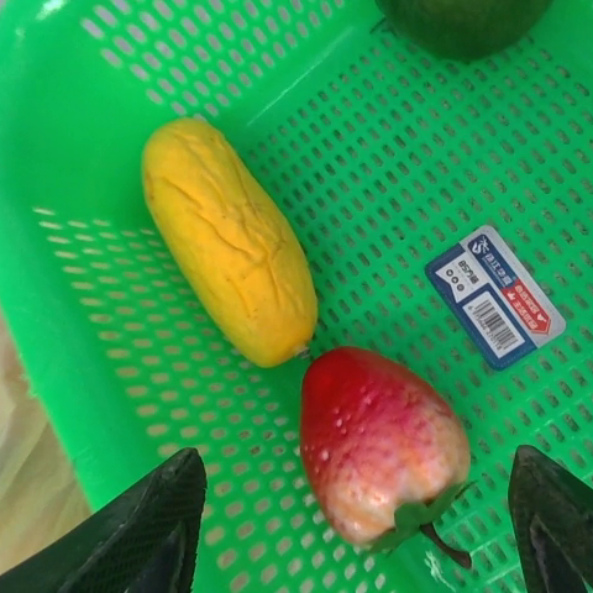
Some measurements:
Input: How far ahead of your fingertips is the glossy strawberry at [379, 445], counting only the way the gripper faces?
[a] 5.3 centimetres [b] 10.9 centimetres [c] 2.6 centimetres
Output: a
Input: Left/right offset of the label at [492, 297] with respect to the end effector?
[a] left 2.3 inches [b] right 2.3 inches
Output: b
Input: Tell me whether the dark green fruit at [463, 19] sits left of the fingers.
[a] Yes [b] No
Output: b
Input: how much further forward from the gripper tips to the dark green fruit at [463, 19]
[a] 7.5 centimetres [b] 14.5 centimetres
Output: b
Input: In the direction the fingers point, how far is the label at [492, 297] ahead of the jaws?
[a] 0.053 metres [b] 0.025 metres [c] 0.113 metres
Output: c
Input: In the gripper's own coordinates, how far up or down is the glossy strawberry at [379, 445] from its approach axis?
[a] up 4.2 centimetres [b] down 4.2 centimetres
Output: b
